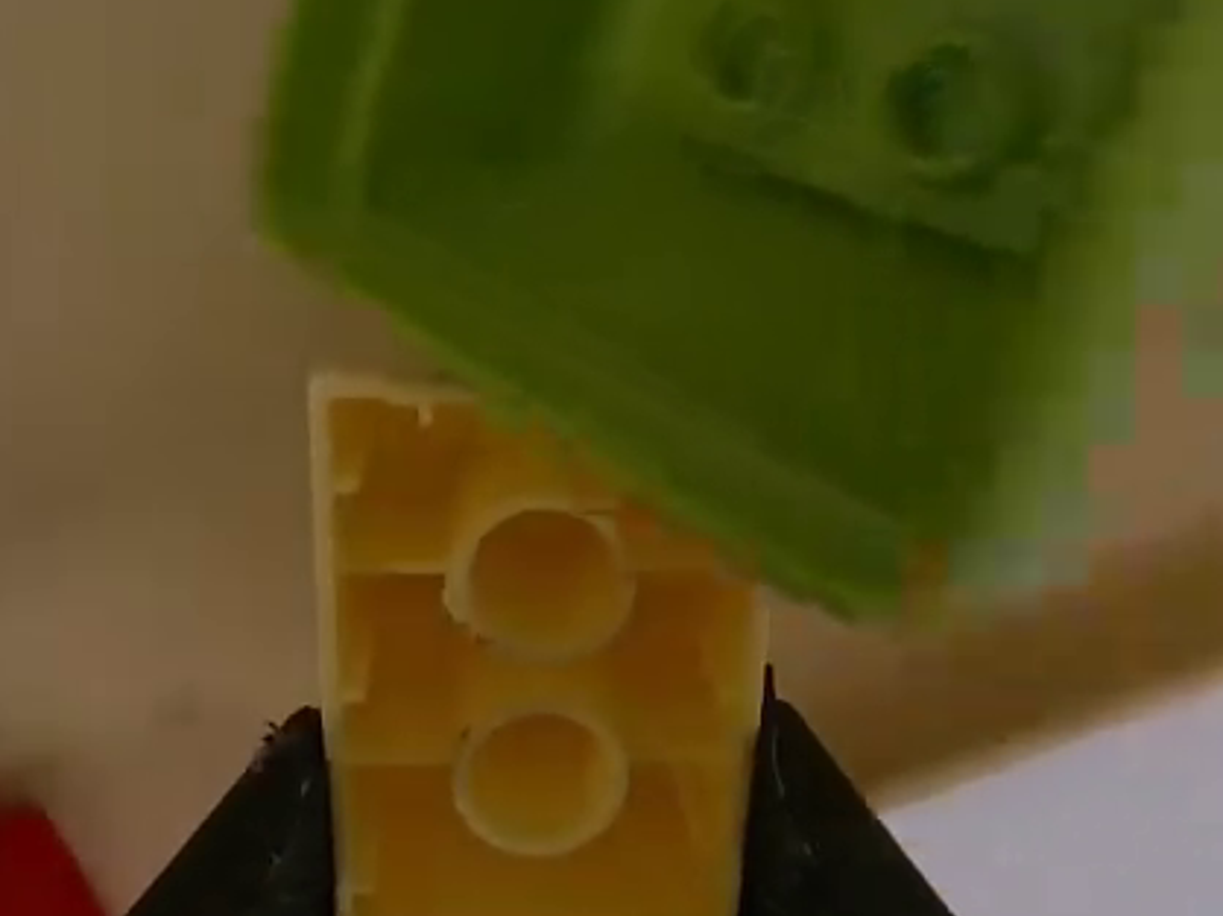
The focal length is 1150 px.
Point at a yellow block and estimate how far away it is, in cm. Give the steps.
Position in the image: (542, 677)
Edges: (322, 675), (761, 666)
Size in the image = sqrt((761 - 322)^2 + (675 - 666)^2) = 439 px
Physical size: about 3.3 cm
Distance from the camera = focal length * physical size / size in the image = 1150 * 3.3 / 439 = 8.6 cm
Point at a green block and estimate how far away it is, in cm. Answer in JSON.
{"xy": [715, 235], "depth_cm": 8.7}
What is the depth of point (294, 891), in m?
0.077
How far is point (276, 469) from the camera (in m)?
0.113
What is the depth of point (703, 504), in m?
0.067
